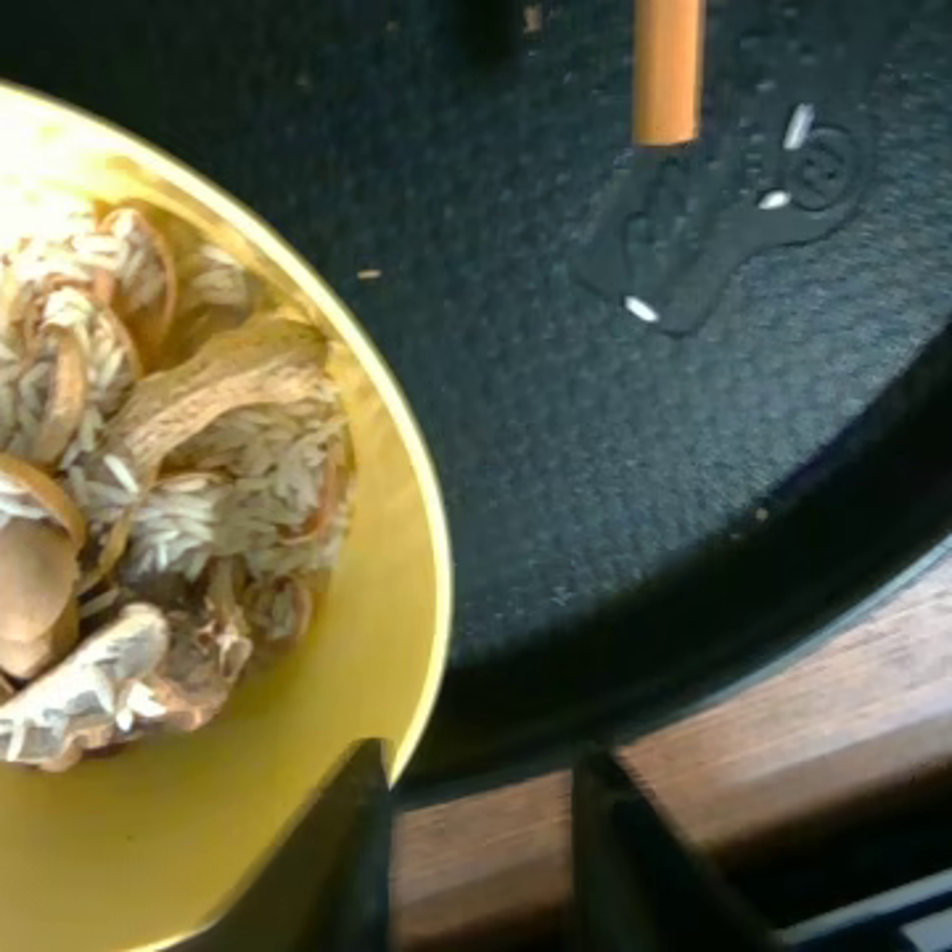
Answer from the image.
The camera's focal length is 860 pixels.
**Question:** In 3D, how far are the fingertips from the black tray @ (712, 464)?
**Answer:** 3.4 inches.

